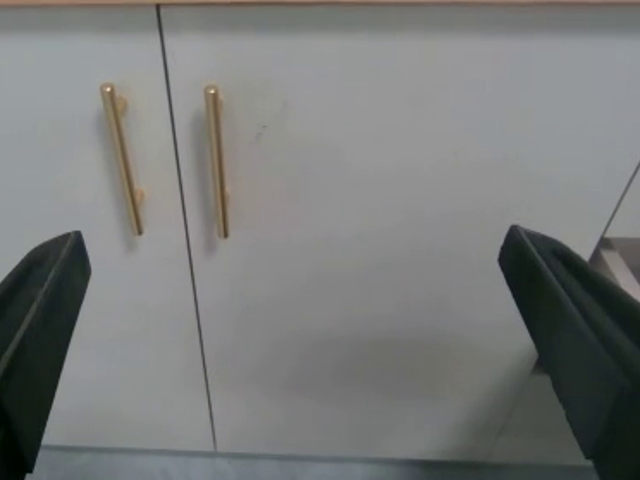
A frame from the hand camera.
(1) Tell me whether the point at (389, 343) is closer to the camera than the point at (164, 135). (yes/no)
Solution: no
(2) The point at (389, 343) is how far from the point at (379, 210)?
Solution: around 172 millimetres
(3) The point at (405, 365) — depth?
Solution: around 606 millimetres
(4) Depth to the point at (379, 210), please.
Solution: around 472 millimetres
